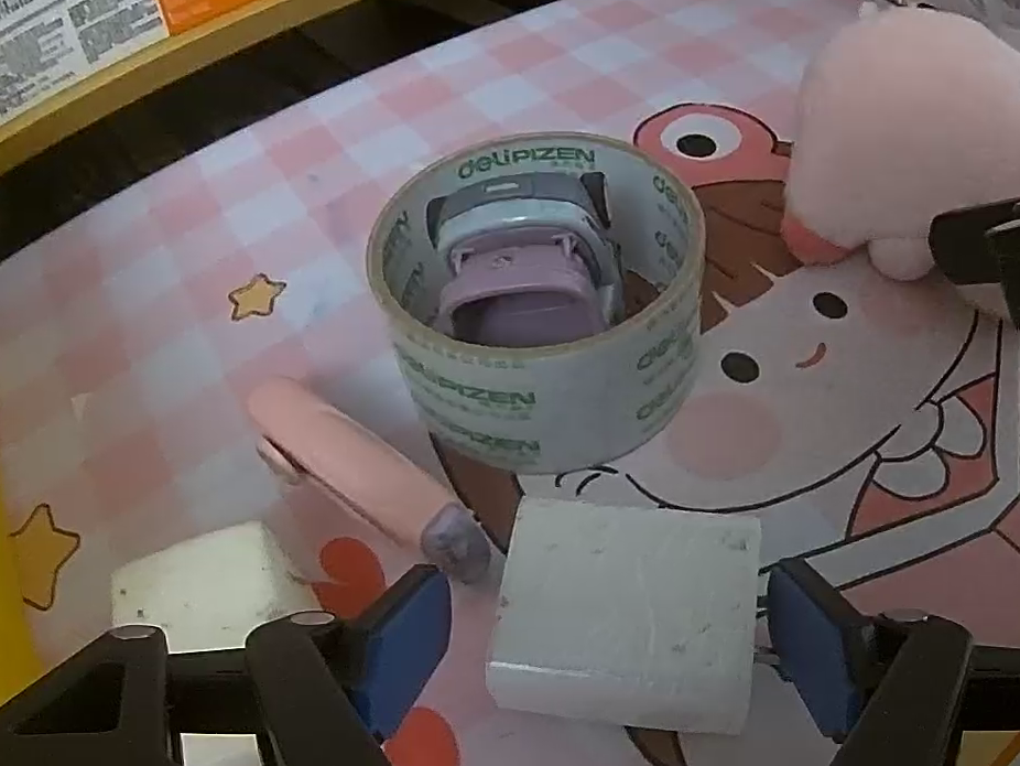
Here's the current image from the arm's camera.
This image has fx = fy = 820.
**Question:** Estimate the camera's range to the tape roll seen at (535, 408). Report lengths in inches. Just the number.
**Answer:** 7

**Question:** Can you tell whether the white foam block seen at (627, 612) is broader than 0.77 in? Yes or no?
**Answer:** Yes.

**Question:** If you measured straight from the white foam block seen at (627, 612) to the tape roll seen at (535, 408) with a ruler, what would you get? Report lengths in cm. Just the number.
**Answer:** 5

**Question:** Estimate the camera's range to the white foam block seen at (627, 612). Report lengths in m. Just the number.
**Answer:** 0.15

